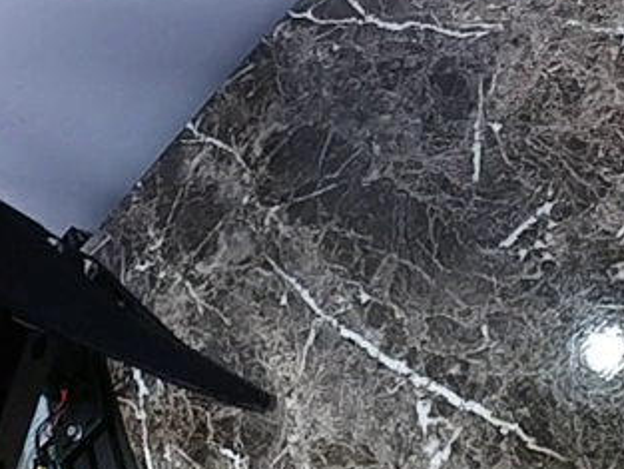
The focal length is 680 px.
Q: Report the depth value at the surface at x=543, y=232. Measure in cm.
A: 37 centimetres
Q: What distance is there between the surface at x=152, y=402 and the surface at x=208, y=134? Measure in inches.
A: 11 inches
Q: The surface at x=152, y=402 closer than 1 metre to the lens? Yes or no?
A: Yes
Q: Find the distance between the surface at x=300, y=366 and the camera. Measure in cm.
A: 44 centimetres
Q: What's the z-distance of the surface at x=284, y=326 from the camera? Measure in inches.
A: 18 inches
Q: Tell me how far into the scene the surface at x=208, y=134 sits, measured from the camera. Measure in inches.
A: 27 inches
